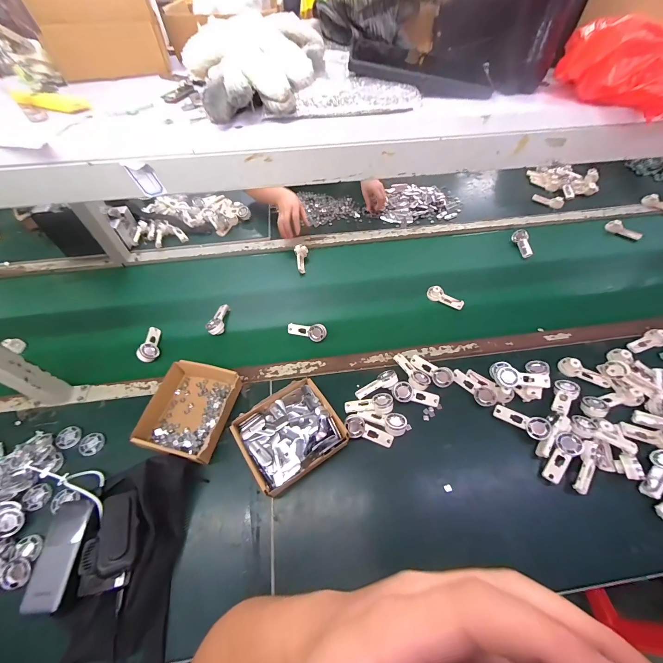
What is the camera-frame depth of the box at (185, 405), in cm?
56.6
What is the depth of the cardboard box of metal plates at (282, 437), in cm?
53.5
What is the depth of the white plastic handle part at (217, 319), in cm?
72.4
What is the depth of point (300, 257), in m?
0.831
